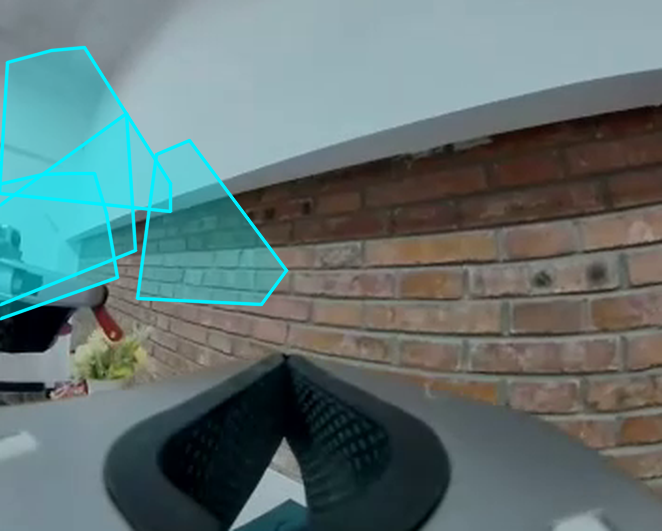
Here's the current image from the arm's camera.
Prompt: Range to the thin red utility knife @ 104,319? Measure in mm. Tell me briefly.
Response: I'd say 226mm.

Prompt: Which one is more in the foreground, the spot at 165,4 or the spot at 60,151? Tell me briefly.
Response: The closer one is the spot at 165,4.

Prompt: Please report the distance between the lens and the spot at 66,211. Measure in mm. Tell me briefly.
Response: I'd estimate 1829mm.

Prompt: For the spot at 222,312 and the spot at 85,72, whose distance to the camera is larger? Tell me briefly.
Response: The farther one is the spot at 85,72.

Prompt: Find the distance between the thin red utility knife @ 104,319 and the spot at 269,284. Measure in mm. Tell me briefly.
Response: I'd say 468mm.

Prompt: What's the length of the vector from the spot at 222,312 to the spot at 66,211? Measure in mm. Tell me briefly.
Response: Roughly 2345mm in a straight line.

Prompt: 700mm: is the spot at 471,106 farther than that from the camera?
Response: no

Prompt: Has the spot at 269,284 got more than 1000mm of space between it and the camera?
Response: no

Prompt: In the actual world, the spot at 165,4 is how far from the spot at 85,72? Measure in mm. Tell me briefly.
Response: They're about 1319mm apart.

